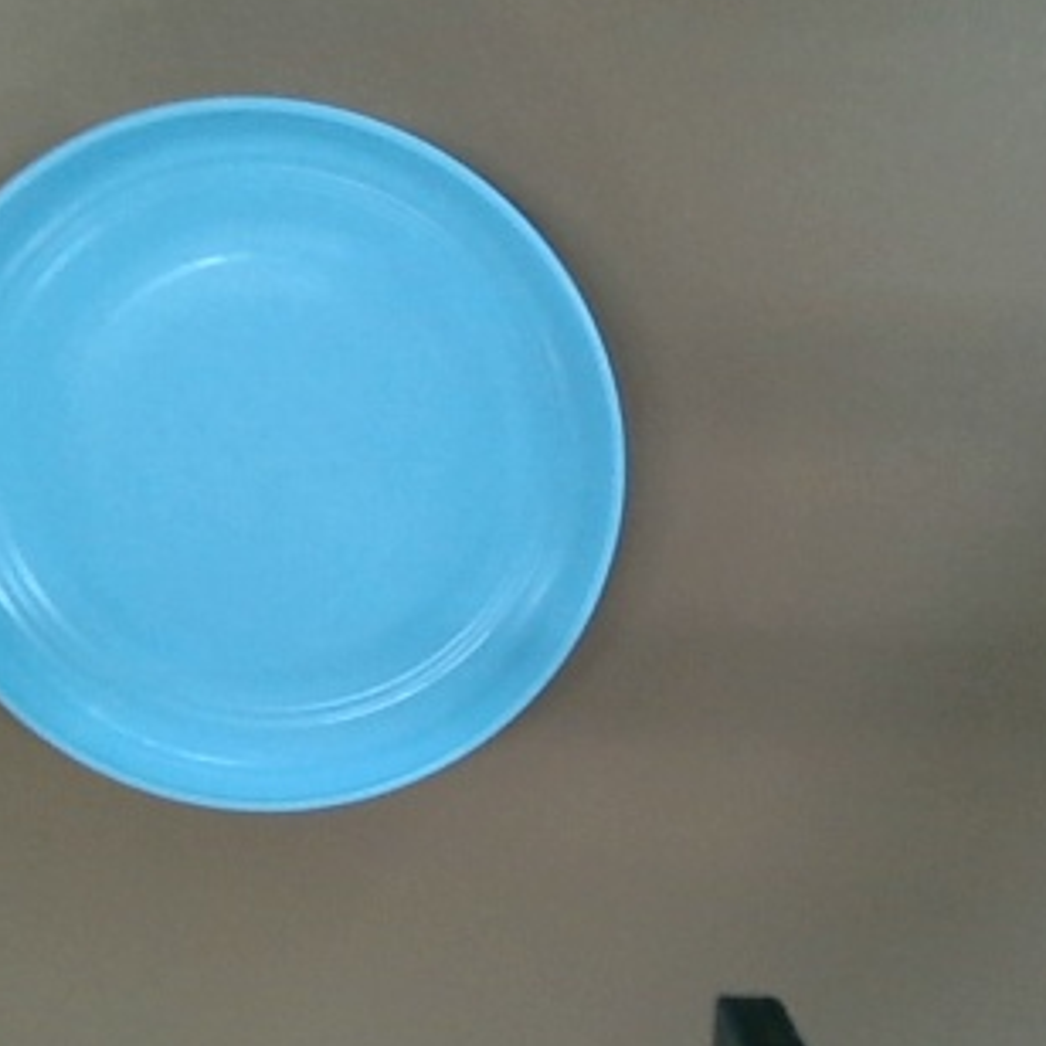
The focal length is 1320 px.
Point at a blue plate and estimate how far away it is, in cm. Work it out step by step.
Location: (256, 416)
Edges: (5, 705), (505, 206)
Apparent size = sqrt((505 - 5)^2 + (705 - 206)^2) = 706 px
True size ≈ 19.9 cm
Distance = focal length * true size / apparent size = 1320 * 19.9 / 706 = 37.2 cm
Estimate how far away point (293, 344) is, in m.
0.365
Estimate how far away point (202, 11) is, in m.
0.344
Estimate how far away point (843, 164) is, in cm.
35.6
